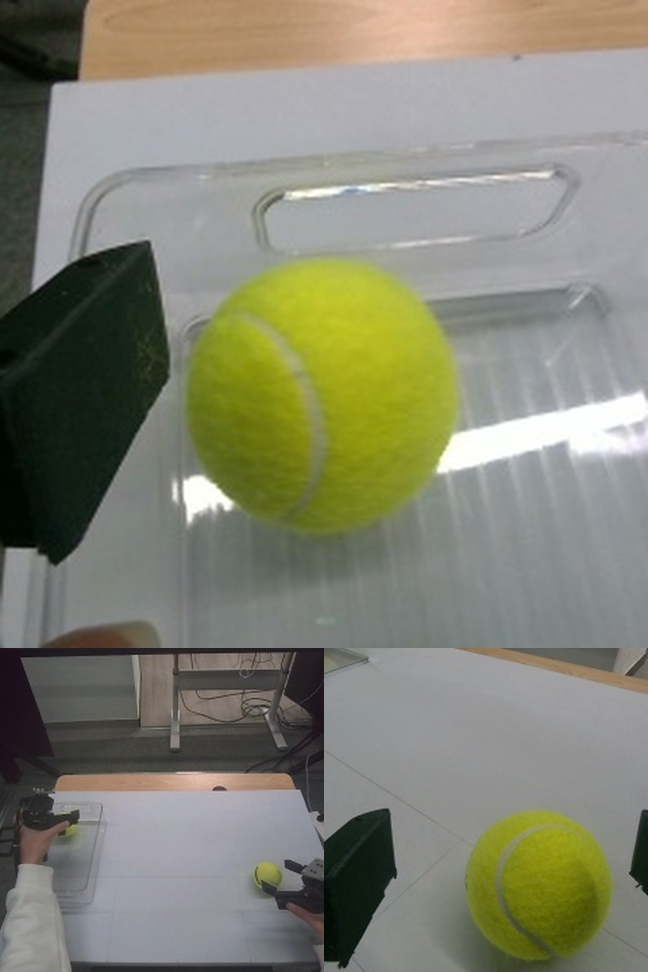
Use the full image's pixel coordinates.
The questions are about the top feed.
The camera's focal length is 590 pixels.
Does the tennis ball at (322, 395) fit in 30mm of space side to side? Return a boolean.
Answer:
False
